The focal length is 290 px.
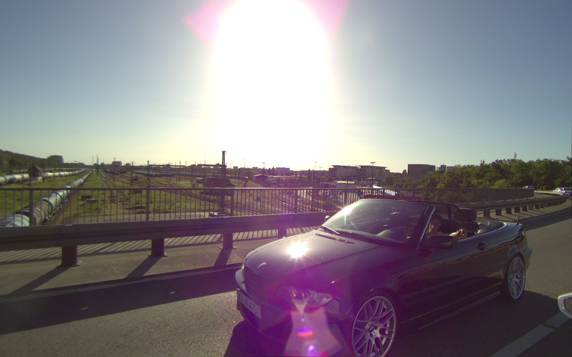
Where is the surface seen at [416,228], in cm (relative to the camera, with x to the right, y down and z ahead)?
(216, 78, 495)

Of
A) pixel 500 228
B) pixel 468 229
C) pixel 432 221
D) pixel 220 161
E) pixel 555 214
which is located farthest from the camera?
pixel 220 161

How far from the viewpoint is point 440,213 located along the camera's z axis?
189 inches

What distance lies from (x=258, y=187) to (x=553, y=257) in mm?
7372

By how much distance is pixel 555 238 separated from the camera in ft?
27.0

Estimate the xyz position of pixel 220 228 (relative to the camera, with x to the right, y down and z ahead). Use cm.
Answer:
(-132, 90, 570)

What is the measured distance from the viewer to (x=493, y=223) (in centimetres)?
423

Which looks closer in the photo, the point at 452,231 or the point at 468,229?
the point at 452,231

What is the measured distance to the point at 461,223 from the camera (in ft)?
11.4

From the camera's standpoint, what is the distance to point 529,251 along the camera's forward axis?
13.7 feet

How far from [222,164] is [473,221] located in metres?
64.2

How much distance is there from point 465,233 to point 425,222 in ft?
2.89

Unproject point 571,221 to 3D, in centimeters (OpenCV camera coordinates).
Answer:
(1139, 159, 1180)

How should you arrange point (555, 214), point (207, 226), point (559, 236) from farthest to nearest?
point (555, 214), point (559, 236), point (207, 226)

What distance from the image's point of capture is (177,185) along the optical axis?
8222 mm

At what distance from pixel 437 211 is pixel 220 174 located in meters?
63.3

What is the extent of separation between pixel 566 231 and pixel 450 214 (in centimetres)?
789

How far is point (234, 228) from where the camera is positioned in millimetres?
5908

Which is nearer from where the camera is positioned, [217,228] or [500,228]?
[500,228]

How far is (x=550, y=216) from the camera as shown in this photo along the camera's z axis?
1370 centimetres

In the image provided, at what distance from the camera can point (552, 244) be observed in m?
7.36

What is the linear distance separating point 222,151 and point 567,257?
209 feet

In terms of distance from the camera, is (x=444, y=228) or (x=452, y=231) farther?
(x=444, y=228)
